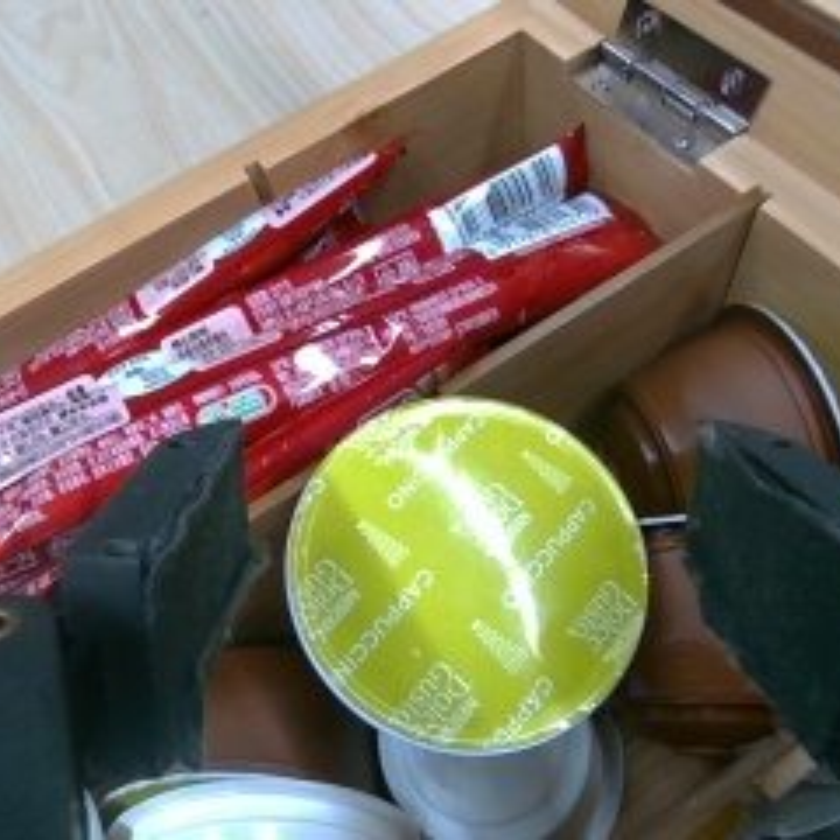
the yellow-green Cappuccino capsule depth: 11.0 centimeters
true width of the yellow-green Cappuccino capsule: 5.2 centimeters
